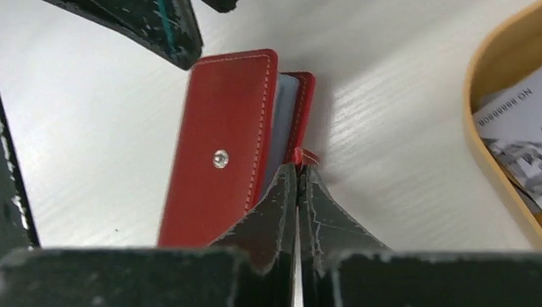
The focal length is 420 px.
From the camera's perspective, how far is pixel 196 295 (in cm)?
3.3

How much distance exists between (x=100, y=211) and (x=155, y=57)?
0.101m

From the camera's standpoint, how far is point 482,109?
17.3 centimetres

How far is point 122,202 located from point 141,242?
27 millimetres

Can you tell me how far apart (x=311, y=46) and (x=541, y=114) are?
119 mm

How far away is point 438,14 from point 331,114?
76mm

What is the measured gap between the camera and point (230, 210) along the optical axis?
19.1cm

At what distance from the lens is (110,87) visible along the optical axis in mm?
279

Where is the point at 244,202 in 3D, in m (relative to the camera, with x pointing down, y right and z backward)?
(0.021, -0.011, -0.188)

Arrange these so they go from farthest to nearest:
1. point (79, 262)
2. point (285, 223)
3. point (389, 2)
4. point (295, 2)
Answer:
1. point (295, 2)
2. point (389, 2)
3. point (285, 223)
4. point (79, 262)

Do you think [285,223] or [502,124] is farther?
[502,124]

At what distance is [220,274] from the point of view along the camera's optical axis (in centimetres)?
3.4

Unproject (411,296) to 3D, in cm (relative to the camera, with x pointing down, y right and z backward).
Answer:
(1.1, 1.1, -3.1)

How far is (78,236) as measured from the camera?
10.65 inches

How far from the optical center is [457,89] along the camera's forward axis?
0.198 metres

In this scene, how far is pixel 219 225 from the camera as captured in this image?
193 mm

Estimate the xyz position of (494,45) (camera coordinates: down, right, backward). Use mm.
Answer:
(-43, 89, -158)

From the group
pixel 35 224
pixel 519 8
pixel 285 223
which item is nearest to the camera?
pixel 285 223

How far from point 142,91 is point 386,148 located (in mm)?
155

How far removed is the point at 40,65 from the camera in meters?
0.305

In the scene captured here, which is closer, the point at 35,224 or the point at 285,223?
the point at 285,223

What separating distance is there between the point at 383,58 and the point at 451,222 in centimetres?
8.8
